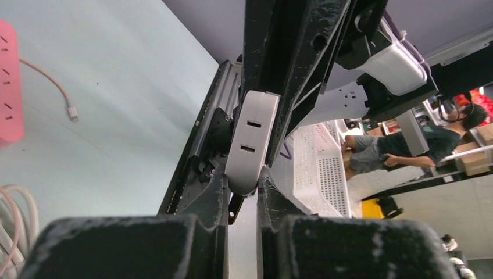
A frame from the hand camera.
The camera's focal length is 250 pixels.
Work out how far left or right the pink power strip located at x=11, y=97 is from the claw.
About 25.9 cm left, I think.

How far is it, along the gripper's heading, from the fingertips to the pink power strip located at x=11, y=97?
Around 13.1 cm forward.

